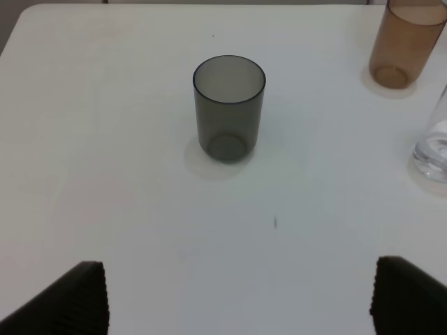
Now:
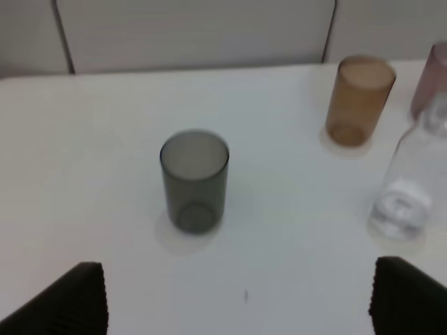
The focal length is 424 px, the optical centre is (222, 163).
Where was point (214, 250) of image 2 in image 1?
[244, 181]
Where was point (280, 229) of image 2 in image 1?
[313, 164]
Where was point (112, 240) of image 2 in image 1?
[142, 164]
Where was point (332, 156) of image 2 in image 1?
[374, 97]
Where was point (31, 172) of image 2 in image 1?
[64, 94]
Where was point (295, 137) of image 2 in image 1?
[334, 76]
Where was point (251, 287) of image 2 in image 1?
[279, 217]
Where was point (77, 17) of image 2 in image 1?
out of view
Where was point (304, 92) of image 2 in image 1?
[347, 31]
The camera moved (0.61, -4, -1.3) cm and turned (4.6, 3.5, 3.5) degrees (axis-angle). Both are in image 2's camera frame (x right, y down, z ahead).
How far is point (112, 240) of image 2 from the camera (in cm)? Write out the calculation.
Same point in image 1: (142, 164)
Lens distortion: small
Without the rotation = (142, 164) rotated by (-4.6, -3.5, -3.5) degrees = (116, 204)
Disparity in y = 204 - 240 = -36 px
Pixels from centre = 204 - 163 = 41 px
Depth = (focal length · move down - pixels from centre · move ahead) / disparity = (424 · (-4) - 41 · (-1.3)) / (-36) = (-1696 - (-53.3)) / (-36) = -1642.7 / (-36) = 45.6 cm
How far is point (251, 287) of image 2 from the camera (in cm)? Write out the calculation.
Same point in image 1: (279, 217)
Lens distortion: small
Without the rotation = (279, 217) rotated by (-4.6, -3.5, -3.5) degrees = (258, 249)
Disparity in y = 249 - 287 = -38 px
Pixels from centre = 249 - 163 = 86 px
Depth = (focal length · move down - pixels from centre · move ahead) / disparity = (424 · (-4) - 86 · (-1.3)) / (-38) = (-1696 - (-111.8)) / (-38) = -1584.2 / (-38) = 41.7 cm
